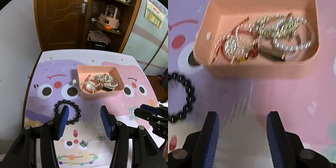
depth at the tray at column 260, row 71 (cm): 25.6
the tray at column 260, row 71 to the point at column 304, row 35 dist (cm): 9.4
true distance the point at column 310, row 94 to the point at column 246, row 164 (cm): 12.5
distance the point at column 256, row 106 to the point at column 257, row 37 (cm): 10.4
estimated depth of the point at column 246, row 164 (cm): 23.9
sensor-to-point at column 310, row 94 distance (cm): 25.3
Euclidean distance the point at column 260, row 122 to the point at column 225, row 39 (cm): 14.8
